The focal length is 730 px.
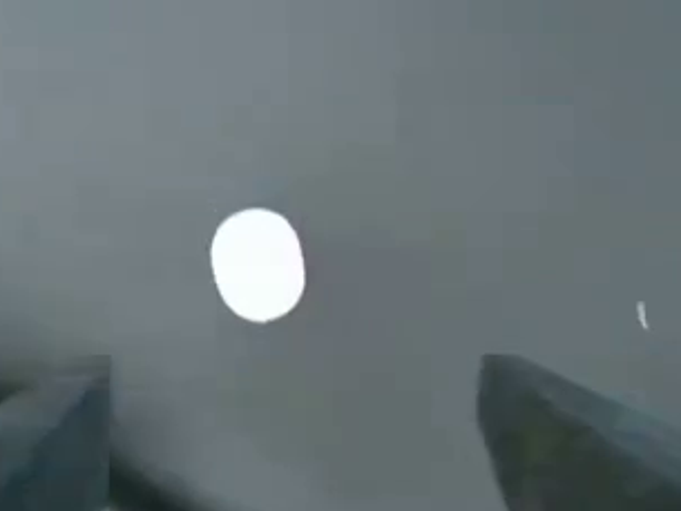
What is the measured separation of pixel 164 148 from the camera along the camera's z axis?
27.9 cm

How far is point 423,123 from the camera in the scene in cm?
28.3

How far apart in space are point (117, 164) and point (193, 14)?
0.066 m

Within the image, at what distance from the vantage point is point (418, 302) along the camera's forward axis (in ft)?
0.937

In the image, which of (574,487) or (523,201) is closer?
(574,487)

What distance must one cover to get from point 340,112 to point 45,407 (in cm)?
21.7

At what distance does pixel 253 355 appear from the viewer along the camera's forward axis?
0.284m

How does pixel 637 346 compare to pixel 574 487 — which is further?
pixel 637 346

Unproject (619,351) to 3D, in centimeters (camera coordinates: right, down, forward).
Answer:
(10.2, 3.6, 29.0)

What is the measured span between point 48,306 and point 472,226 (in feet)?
0.560

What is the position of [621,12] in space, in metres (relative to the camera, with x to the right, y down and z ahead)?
(0.101, -0.089, 0.283)

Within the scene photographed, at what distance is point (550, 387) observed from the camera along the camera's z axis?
0.095 meters

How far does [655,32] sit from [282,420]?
0.200 metres

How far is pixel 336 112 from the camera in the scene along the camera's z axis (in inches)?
11.07

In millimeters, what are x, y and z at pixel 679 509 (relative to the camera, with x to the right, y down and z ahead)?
(30, 23, 69)

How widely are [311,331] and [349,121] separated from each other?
0.082 metres

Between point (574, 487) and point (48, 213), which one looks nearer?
point (574, 487)

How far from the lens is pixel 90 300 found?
28.1 centimetres

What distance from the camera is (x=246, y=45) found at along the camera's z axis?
10.96 inches

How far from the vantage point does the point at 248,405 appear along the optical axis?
285mm

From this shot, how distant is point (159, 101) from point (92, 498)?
0.213m
